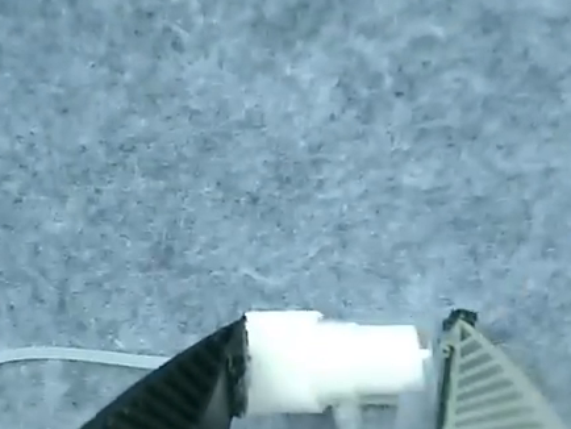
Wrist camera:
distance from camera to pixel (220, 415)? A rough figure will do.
11 centimeters.

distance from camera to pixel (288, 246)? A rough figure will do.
13 centimeters.

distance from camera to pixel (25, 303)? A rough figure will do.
15 centimeters.

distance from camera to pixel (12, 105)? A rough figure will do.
13 centimeters.

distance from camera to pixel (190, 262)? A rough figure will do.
14 centimeters.

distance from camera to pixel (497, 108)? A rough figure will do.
12 centimeters.

